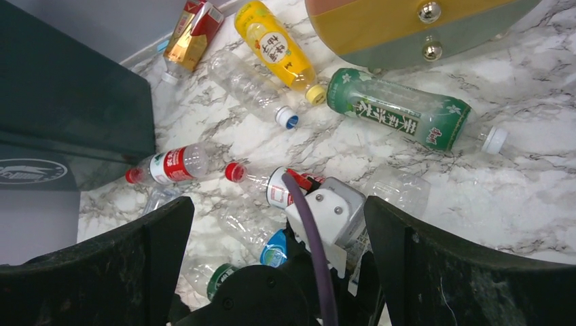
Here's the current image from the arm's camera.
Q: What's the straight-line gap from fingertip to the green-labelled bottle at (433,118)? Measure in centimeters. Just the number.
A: 25.9
